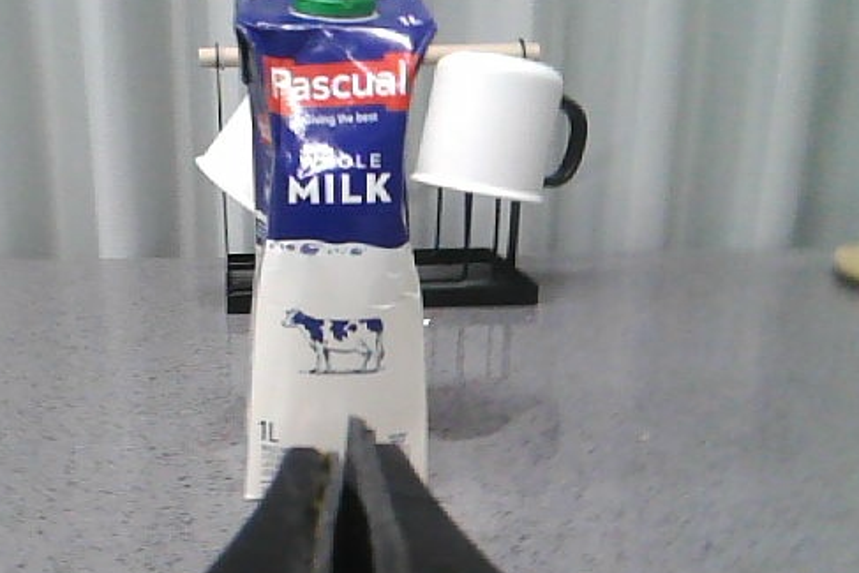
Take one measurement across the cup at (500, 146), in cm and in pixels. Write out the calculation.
Actual span ≈ 8.6 cm
Edges: (492, 194), (517, 59)
Apparent span = √((517 − 492)² + (194 − 59)²) = 137 px
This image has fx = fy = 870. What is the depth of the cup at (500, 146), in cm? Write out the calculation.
Distance from the camera = focal length × actual span ÷ apparent span = 870 × 8.6 ÷ 137 = 54.6 cm
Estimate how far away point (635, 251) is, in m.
0.811
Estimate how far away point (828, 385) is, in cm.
49.6
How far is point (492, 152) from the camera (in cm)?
56.4
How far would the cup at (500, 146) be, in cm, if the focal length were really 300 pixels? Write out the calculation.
Distance from the camera = focal length × actual span ÷ apparent span = 300 × 8.6 ÷ 137 = 18.8 cm
